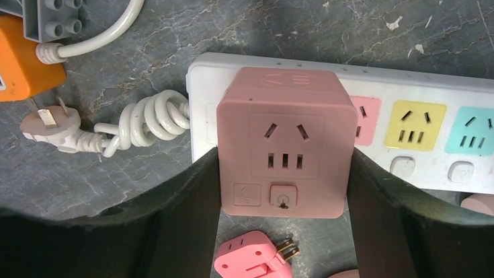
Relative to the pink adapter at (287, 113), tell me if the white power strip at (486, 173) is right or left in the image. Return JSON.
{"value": "right"}
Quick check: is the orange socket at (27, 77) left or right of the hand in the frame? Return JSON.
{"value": "left"}
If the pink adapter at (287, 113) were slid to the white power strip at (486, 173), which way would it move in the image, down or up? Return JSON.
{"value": "down"}
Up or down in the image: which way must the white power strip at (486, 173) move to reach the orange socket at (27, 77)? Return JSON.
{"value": "up"}
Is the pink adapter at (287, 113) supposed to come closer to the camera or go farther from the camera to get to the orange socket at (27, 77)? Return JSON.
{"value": "farther"}
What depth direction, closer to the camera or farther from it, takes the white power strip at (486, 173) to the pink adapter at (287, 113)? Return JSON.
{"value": "closer"}
